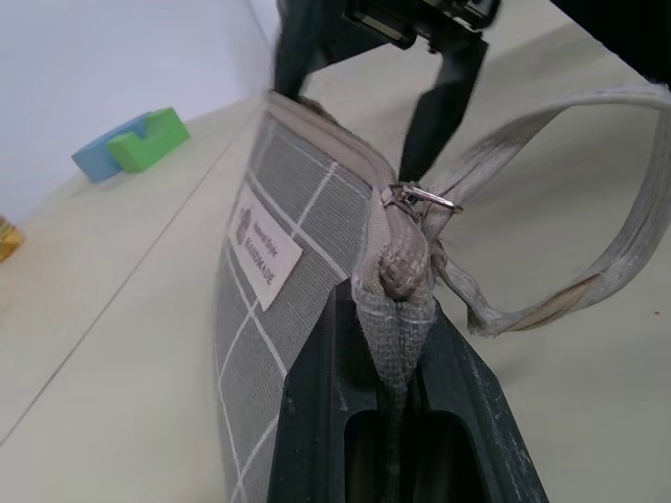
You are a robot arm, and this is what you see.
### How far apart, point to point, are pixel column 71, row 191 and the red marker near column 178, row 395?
Not in this picture.

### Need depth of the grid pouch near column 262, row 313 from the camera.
144mm.

